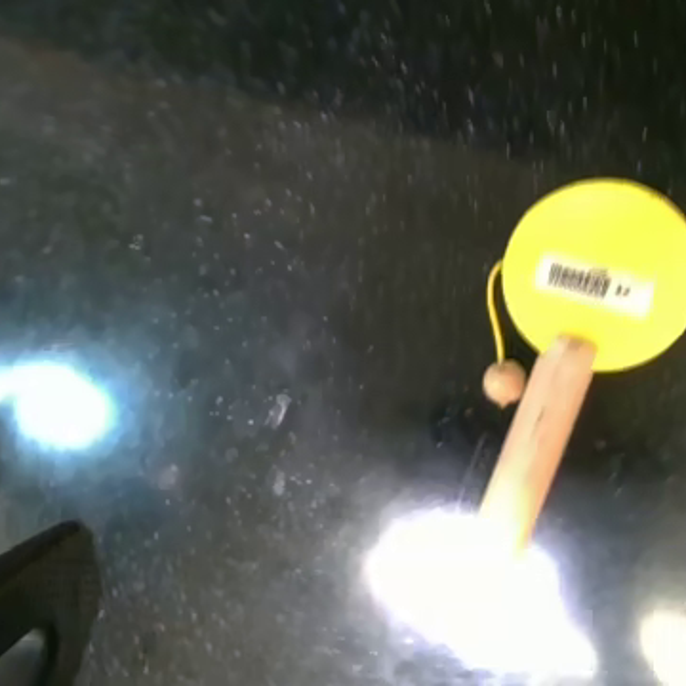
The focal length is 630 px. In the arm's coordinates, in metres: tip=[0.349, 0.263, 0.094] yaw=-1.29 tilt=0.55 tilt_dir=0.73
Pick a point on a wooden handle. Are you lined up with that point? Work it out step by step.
Wooden handle: at (542, 439)
Where the gripper would land: (451, 455)
Gap right in the image: about 0.025 m
Gap up in the image: about 0.008 m
Image right, in the arm's axes = (cos(yaw), sin(yaw)) = (cos(-1.29), sin(-1.29)) = (0.277, -0.961)
Image up, in the arm's axes = (-sin(yaw), cos(yaw)) = (0.961, 0.277)
Move = gap right * image right + gap up * image up = 0.025 * (0.277, -0.961) + 0.008 * (0.961, 0.277) = (0.015, -0.022) m
New position = tip + move = (0.349, 0.263) + (0.015, -0.022) = (0.364, 0.241) m
Length of the move = sqrt(0.015^2 + (-0.022)^2) = 0.027 m
Lined up (within 0.02 m)? 0.027 >= 0.02, so no
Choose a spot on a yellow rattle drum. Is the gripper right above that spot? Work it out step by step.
Yellow rattle drum: at (605, 277)
Where the gripper would land: (451, 455)
Gap right in the image: about 0.039 m
Gap up in the image: about 0.050 m
Image right, in the arm's axes = (cos(yaw), sin(yaw)) = (cos(-1.29), sin(-1.29)) = (0.277, -0.961)
Image up, in the arm's axes = (-sin(yaw), cos(yaw)) = (0.961, 0.277)
Move = gap right * image right + gap up * image up = 0.039 * (0.277, -0.961) + 0.050 * (0.961, 0.277) = (0.059, -0.024) m
New position = tip + move = (0.349, 0.263) + (0.059, -0.024) = (0.408, 0.239) m
Length of the move = sqrt(0.059^2 + (-0.024)^2) = 0.064 m
Lined up (within 0.02 m)? 0.064 >= 0.02, so no
